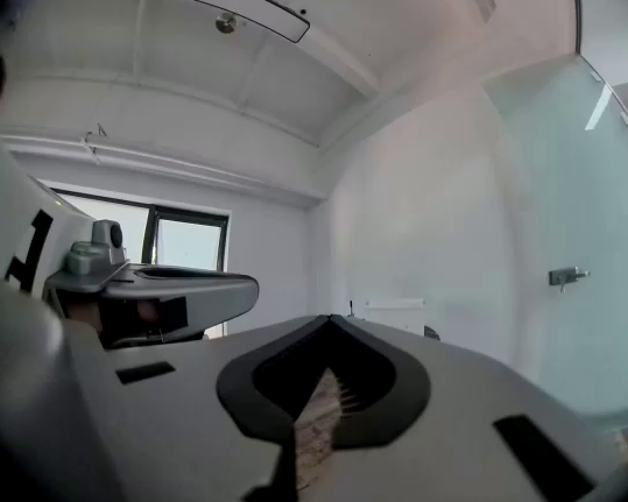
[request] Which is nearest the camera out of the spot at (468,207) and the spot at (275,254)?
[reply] the spot at (468,207)
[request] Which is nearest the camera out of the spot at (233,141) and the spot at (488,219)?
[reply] the spot at (488,219)
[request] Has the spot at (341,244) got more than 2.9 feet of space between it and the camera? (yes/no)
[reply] Yes
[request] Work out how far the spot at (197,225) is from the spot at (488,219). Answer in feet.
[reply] Just about 9.4 feet.
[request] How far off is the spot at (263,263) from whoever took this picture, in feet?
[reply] About 7.1 feet.
